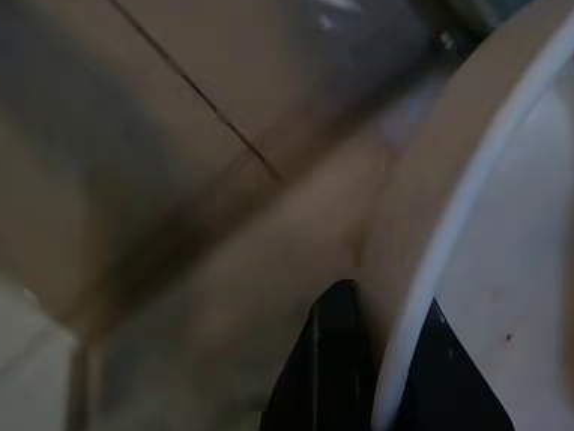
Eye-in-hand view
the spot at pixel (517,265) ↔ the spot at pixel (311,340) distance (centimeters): 6.2
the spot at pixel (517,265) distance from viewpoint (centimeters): 12.1
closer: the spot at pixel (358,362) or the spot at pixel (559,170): spot at pixel (358,362)
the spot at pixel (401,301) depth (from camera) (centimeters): 7.0
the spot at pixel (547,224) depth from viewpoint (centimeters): 12.0
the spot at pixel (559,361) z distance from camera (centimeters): 13.8
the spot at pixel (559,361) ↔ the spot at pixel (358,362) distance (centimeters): 8.6
